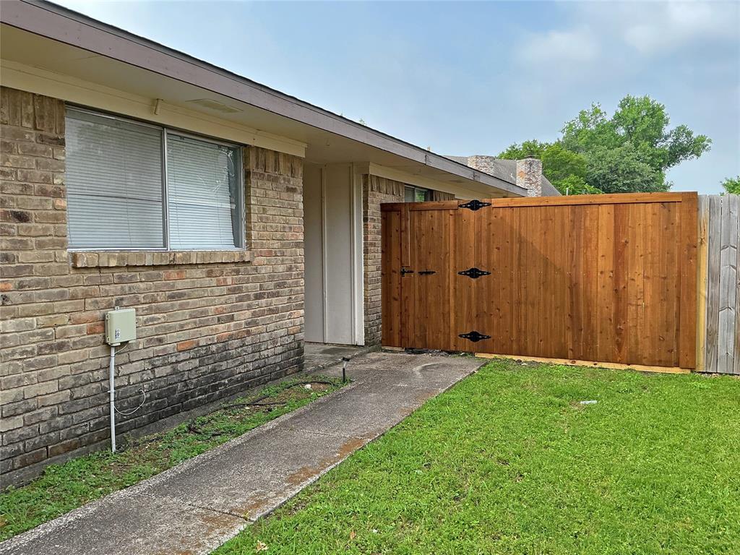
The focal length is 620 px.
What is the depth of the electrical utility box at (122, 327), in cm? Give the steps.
Endpoints: (119, 308), (119, 345)
True span ≈ 24.9 cm
Span in the image = 345 - 308 = 37 px
Depth = focal length · true span / span in the image = 620 · 24.9 / 37 = 417.2 cm
